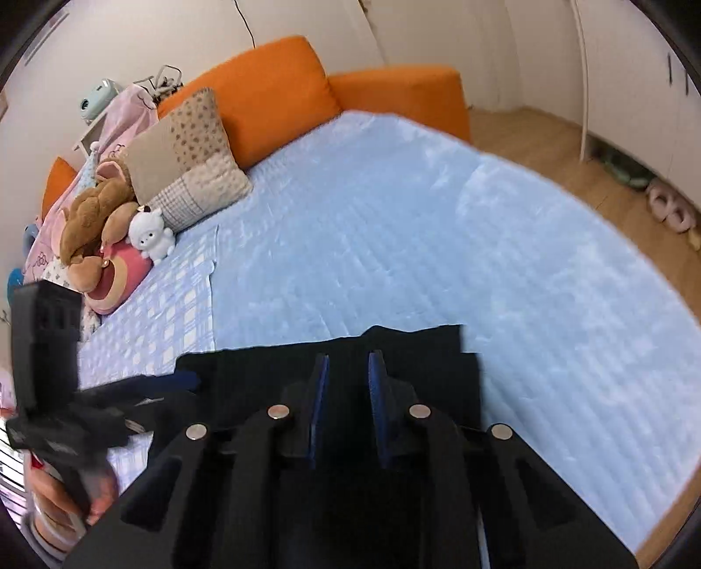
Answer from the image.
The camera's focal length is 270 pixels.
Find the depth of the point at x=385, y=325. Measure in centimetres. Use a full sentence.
The camera sees the point at x=385, y=325 at a depth of 26.0 centimetres.
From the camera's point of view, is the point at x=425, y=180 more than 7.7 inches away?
Yes.
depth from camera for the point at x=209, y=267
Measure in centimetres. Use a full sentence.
Seen from the camera, the point at x=209, y=267 lies at a depth of 47.3 centimetres.
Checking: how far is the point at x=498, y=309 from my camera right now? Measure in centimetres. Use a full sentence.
From the lens, the point at x=498, y=309 is about 21.0 centimetres away.
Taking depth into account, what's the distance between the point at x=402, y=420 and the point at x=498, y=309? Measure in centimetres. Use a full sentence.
From the point at x=402, y=420 to the point at x=498, y=309 it is 18.0 centimetres.
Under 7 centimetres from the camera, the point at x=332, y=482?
No.
